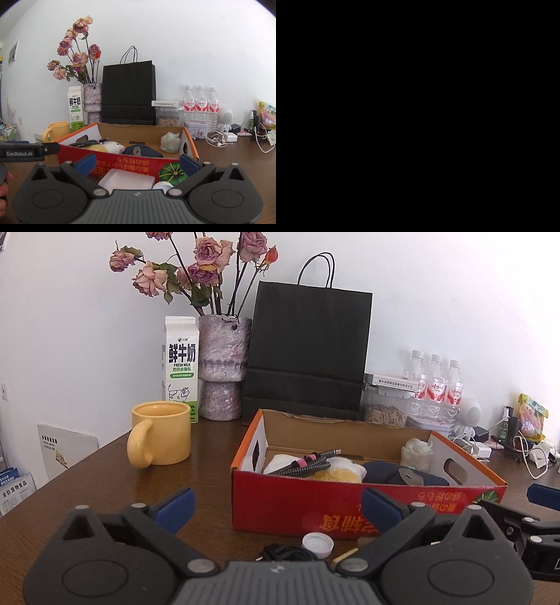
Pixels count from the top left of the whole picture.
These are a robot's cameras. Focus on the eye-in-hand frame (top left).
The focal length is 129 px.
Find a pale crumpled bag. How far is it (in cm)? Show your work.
Location: (170, 141)
Opposite edges: (169, 153), (171, 132)
Size in pixels = √((171 − 169)² + (153 − 132)²) = 21 px
Physical size ≈ 6.3 cm
Depth = focal length × physical size ÷ size in pixels = 129 × 6.3 ÷ 21 = 38.7 cm
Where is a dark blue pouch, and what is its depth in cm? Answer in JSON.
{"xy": [143, 151], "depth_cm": 29.5}
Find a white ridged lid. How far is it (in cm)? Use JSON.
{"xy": [162, 186], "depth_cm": 19.0}
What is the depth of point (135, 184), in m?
0.191
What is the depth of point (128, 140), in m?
0.469
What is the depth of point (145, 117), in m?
0.565
